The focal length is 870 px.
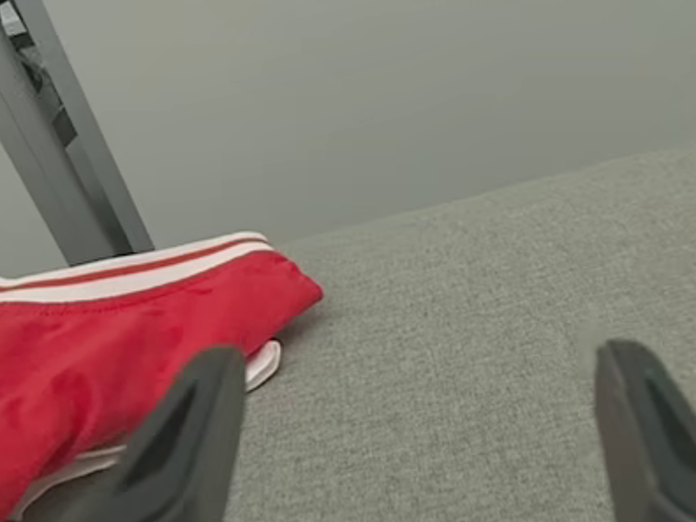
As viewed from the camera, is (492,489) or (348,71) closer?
(492,489)

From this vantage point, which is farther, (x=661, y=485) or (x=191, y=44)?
(x=191, y=44)

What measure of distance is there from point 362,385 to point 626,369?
0.181 metres

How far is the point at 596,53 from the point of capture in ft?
2.028

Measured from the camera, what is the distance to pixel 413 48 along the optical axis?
0.622 m

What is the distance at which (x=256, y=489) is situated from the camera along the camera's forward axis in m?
0.242

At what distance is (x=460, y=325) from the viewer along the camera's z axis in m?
0.291

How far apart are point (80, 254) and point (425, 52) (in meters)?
0.317

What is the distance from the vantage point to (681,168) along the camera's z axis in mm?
372

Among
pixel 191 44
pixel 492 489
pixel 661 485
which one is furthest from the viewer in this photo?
pixel 191 44

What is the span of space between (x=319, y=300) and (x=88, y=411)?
0.335ft

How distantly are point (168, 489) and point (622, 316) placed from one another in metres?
0.218

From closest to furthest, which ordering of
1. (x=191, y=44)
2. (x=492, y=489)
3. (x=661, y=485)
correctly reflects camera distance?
1. (x=661, y=485)
2. (x=492, y=489)
3. (x=191, y=44)

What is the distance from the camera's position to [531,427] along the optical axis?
0.236m

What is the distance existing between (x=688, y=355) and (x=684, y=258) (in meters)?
0.058

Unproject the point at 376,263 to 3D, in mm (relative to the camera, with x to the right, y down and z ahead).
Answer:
(12, 1, 355)

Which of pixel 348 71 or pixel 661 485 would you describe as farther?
pixel 348 71

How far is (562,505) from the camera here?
8.24 inches

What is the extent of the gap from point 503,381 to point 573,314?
0.132 feet

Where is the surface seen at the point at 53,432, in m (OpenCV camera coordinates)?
(-0.083, 0.049, 0.252)

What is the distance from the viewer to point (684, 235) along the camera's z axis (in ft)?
1.021

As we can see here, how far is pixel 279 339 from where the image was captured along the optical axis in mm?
314

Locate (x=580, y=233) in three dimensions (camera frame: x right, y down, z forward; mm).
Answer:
(90, -11, 333)
